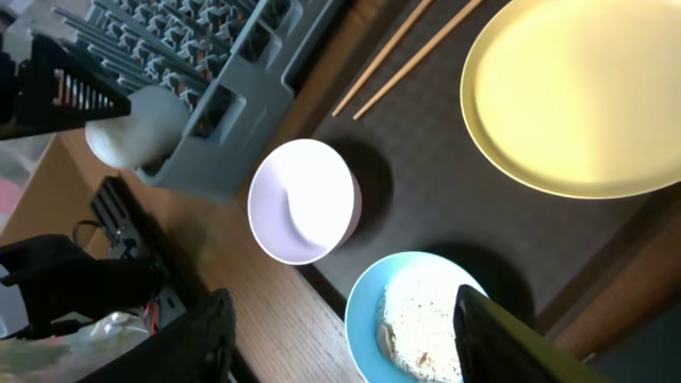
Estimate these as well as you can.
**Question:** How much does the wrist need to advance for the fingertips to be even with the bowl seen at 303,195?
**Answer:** 26.4 cm

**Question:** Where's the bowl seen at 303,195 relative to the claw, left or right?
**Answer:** Left

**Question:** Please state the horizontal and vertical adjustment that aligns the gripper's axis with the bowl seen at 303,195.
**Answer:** 3.8 cm to the left, 8.9 cm down

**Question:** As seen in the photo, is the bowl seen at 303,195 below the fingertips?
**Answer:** No

